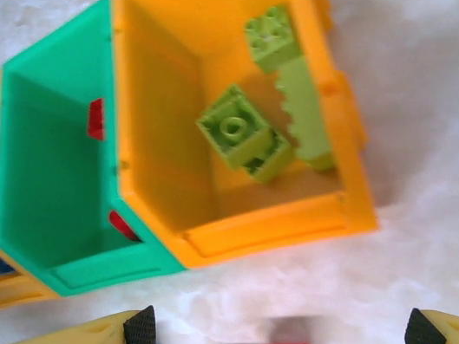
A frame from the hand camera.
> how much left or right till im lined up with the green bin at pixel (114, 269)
0.112 metres to the left.
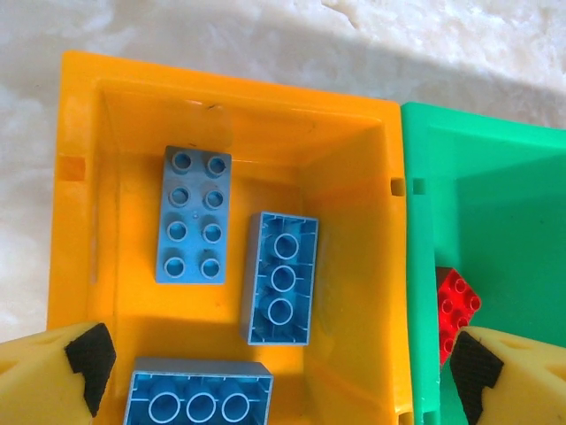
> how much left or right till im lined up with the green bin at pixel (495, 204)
0.135 metres to the right.
